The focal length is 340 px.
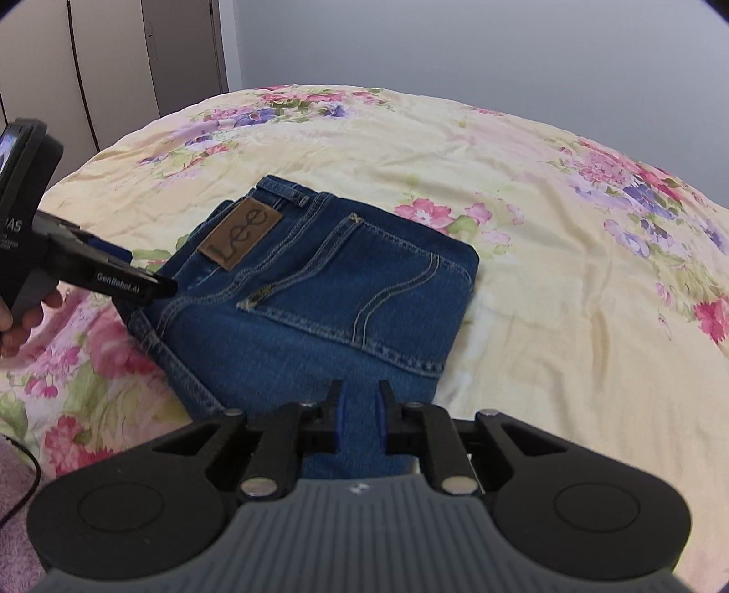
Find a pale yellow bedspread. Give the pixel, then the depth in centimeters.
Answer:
(569, 319), 26.7 centimeters

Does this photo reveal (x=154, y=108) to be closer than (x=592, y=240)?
No

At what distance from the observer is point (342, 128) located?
1.855 feet

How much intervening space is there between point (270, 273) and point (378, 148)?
33.3cm

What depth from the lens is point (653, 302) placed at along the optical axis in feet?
0.90

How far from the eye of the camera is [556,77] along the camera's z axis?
1.23 m

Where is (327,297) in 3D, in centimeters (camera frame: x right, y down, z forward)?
(-2.6, -0.7, 25.7)

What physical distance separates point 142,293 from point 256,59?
2900 mm

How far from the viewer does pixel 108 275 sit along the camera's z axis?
0.583 feet

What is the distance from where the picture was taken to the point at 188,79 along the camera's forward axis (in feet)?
6.41

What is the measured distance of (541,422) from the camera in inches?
8.08

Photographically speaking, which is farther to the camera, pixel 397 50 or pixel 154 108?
pixel 397 50

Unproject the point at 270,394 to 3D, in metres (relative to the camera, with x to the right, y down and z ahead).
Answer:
(-0.057, 0.055, 0.205)

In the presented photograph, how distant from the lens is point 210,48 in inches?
76.82

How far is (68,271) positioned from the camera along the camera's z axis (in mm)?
153

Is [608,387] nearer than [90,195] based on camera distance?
Yes

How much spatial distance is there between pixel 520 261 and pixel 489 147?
31.8 cm

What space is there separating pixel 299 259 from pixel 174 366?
13.2 cm
